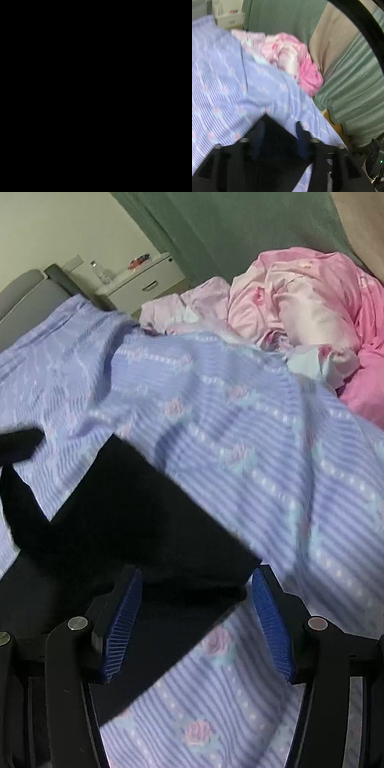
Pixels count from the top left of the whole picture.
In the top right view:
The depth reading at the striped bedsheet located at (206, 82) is 8.2 inches.
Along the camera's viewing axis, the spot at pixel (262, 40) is 26.3 inches out.
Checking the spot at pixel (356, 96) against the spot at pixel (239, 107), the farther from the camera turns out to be the spot at pixel (356, 96).
